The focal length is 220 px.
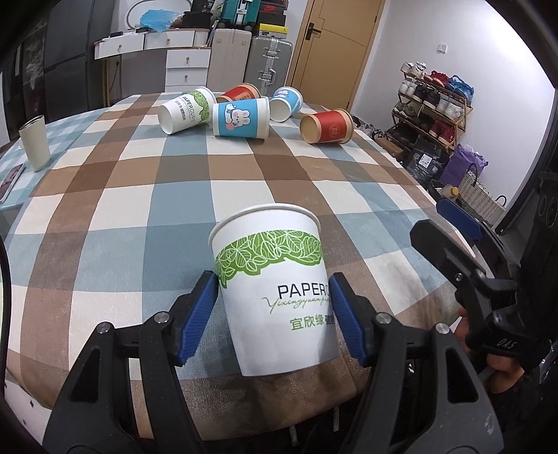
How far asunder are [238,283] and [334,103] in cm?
282.5

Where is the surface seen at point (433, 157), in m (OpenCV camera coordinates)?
(1.189, -0.459, 1.223)

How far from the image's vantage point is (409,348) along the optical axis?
6.1 centimetres

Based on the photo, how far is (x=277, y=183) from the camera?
10.27 inches

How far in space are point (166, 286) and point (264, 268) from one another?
8.8cm

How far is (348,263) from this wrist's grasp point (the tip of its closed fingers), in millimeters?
95

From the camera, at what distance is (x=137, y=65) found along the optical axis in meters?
1.310

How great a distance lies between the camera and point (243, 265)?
102 millimetres

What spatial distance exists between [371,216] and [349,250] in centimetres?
7.9

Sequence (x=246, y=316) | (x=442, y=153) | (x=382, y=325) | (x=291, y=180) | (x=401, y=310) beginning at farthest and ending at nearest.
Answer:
(x=442, y=153) > (x=291, y=180) > (x=401, y=310) > (x=246, y=316) > (x=382, y=325)

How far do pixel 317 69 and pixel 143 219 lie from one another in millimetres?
2566

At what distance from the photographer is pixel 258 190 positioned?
0.792 feet

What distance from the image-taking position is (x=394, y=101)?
5.976ft

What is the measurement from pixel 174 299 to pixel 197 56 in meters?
1.793

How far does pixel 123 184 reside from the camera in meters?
0.201

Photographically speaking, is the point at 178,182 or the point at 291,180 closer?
the point at 178,182

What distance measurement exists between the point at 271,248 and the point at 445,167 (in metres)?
1.739

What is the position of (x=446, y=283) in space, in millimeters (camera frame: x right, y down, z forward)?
(217, 81, 195)

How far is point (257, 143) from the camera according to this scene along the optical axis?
1.080 feet

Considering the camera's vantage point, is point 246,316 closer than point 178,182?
Yes

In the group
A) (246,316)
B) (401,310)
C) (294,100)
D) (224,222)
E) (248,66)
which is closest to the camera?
(246,316)

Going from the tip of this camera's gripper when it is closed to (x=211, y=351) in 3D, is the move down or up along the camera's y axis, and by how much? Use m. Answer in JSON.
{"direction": "down", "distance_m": 0.050}

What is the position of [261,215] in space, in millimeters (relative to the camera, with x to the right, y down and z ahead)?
(-6, -2, 112)

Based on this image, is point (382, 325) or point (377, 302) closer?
point (382, 325)

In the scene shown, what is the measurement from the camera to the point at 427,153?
4.136 feet

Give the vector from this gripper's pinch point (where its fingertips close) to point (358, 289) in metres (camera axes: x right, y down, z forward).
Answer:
(0.075, 0.027, 0.042)

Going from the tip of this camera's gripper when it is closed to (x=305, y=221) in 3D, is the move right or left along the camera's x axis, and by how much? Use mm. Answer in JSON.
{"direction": "right", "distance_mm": 18}
